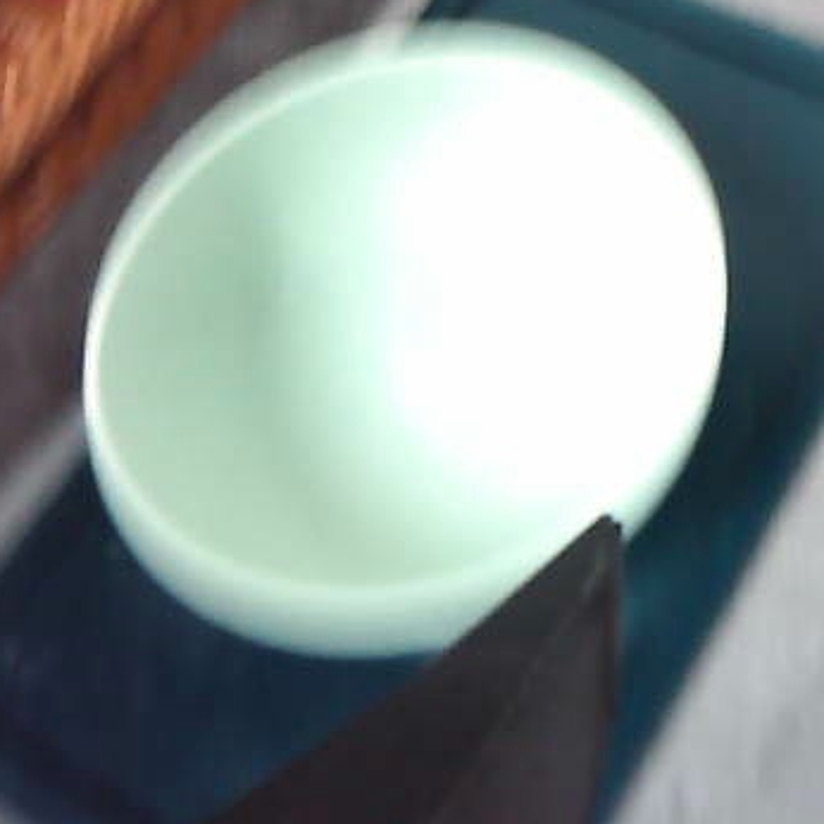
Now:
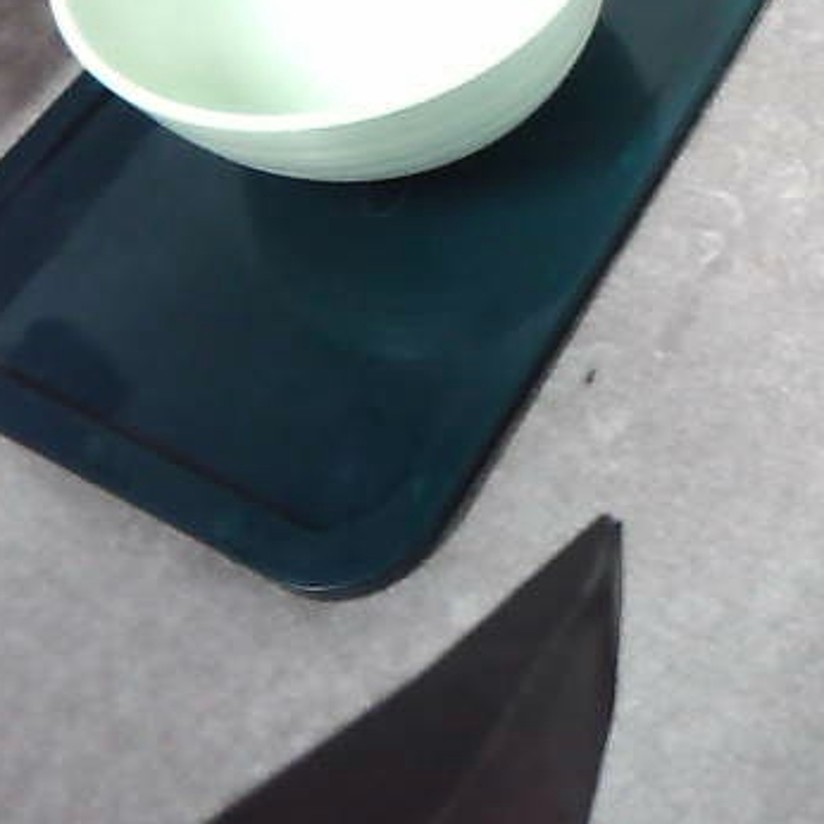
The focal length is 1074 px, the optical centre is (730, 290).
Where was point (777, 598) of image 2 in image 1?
out of view
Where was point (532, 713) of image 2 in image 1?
on the gripper
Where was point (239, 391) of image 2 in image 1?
hidden
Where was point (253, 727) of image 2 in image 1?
out of view
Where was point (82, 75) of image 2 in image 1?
hidden
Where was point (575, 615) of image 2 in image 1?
on the gripper
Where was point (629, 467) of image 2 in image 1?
out of view
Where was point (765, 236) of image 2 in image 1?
out of view
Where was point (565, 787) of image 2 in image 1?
on the gripper
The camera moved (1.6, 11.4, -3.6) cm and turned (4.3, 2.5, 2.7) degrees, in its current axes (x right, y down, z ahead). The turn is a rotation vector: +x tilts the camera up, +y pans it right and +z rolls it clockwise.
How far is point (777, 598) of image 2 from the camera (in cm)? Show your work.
In image 1: out of view, so can't triangulate
Depth ≈ 23.6 cm
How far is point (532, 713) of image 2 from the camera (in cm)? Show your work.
In image 1: it moves with the camera, so can't triangulate
Depth ≈ 8.4 cm
